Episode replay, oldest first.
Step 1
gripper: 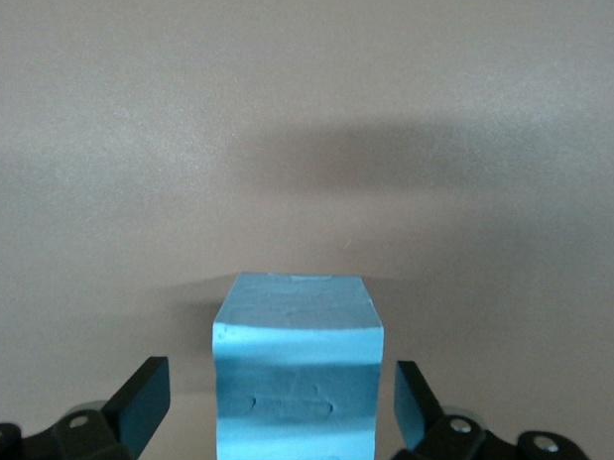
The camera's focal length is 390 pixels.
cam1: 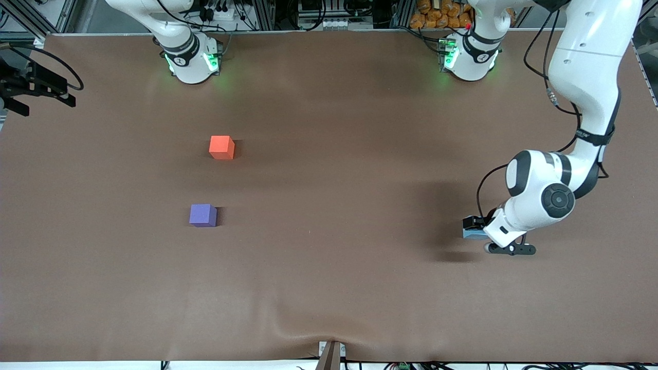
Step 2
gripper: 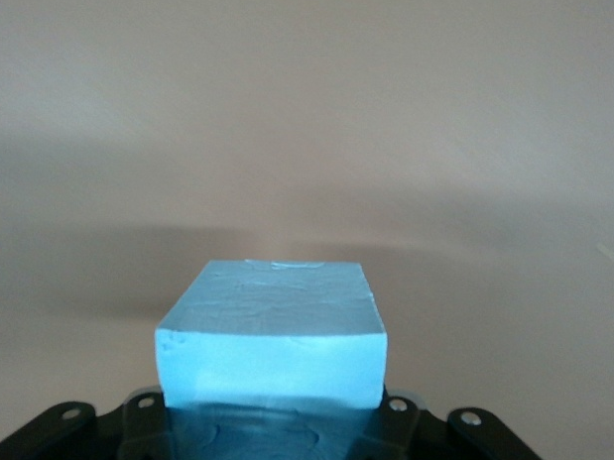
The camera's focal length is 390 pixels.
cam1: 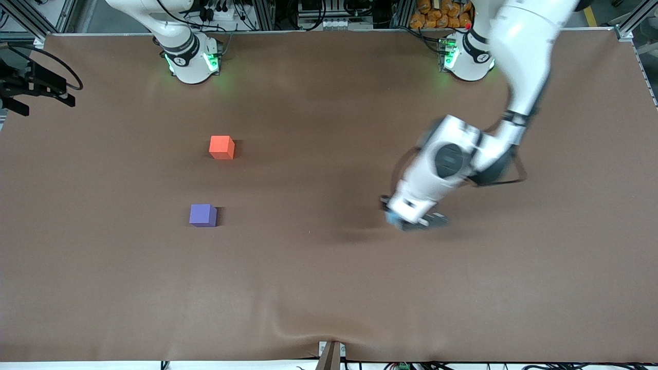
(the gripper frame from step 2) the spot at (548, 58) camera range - 24.3 cm
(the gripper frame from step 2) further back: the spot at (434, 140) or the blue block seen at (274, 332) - the spot at (434, 140)
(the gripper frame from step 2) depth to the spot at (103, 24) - 22.0 cm
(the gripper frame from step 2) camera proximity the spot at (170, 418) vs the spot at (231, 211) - the spot at (170, 418)
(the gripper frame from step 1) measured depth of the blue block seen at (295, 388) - 13.1 cm
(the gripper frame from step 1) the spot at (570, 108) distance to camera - 17.2 cm
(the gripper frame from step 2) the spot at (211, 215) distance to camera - 24.3 cm
